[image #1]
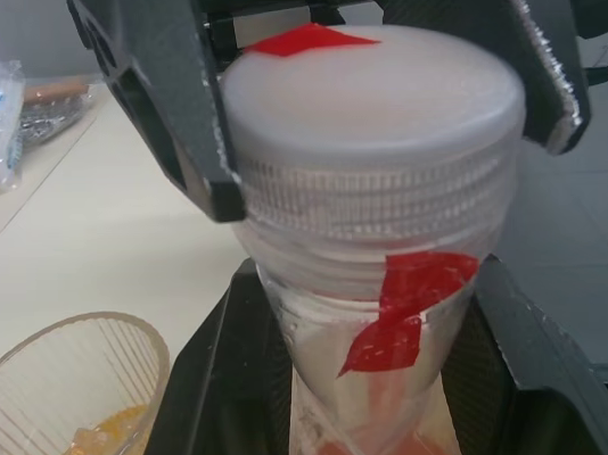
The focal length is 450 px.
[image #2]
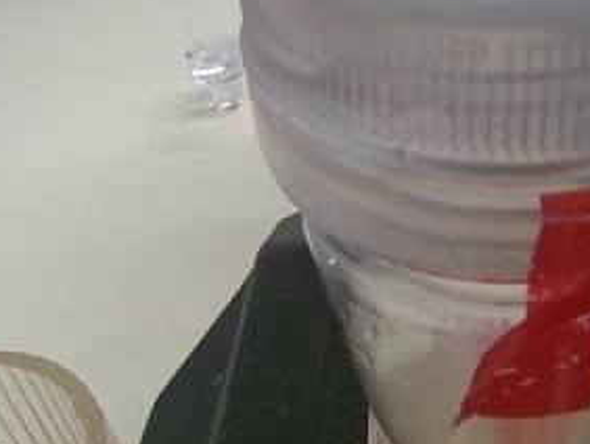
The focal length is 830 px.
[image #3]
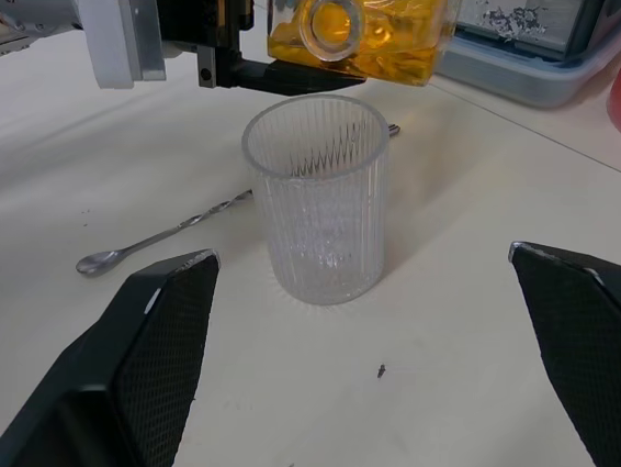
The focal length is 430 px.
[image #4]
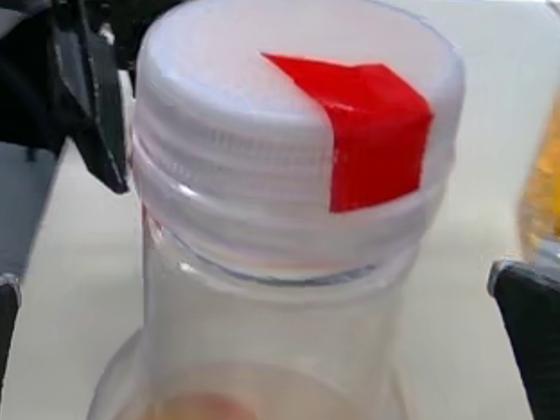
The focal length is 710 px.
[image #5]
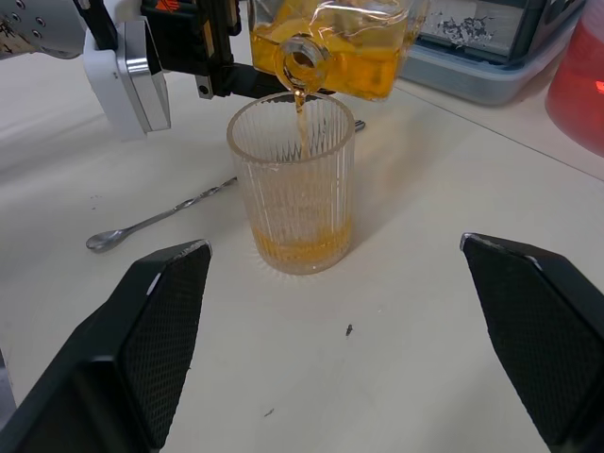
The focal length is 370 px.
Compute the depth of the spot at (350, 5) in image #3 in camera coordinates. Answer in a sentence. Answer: Its depth is about 18.3 cm.
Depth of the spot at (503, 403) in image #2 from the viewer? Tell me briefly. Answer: 6.0 cm or so.
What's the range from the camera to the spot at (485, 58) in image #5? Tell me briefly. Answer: About 33.9 cm from the camera.
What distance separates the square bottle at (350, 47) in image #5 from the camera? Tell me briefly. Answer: About 17.8 cm.
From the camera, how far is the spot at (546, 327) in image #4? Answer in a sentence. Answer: It's roughly 9.4 cm from the lens.
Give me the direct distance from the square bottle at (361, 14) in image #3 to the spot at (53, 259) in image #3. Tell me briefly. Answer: Straight line: 23.9 cm.
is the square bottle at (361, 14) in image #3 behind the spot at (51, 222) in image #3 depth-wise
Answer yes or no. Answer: no
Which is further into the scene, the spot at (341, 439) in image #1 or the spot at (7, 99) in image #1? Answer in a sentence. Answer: It's the spot at (7, 99) in image #1.
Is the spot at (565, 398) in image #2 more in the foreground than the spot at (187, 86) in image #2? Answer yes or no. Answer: yes
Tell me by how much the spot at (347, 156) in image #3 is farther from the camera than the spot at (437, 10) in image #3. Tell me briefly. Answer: 4.6 cm behind.
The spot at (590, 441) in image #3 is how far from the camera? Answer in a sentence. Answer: The camera is 7.3 cm from the spot at (590, 441) in image #3.
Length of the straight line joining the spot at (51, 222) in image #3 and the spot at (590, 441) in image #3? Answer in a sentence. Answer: That's roughly 32.9 cm.
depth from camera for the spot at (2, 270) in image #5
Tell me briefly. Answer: About 25.6 cm.
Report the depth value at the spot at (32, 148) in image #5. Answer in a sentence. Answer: It's roughly 35.4 cm from the lens.
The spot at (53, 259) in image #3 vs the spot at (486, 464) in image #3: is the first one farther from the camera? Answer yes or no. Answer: yes
